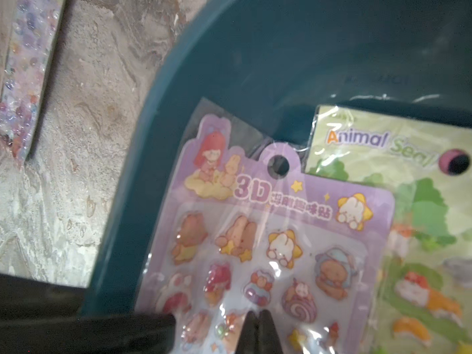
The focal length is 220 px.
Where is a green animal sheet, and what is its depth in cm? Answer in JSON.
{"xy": [471, 259], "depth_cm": 7.4}
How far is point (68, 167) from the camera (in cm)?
20.1
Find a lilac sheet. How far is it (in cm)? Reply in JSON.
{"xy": [282, 234], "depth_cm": 10.3}
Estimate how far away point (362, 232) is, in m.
0.089
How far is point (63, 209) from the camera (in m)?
0.202
